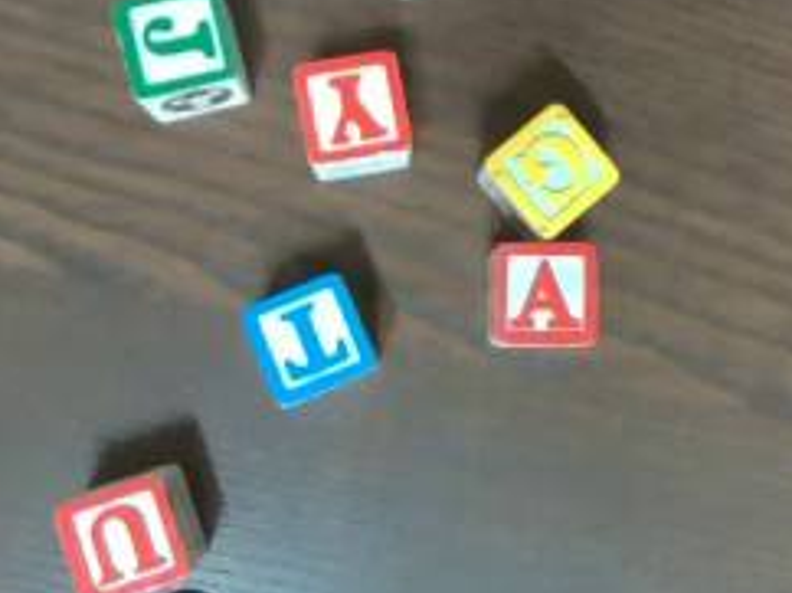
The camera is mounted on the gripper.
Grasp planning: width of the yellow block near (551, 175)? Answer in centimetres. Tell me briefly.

Maybe 3.2 cm.

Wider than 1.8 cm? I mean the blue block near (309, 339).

yep

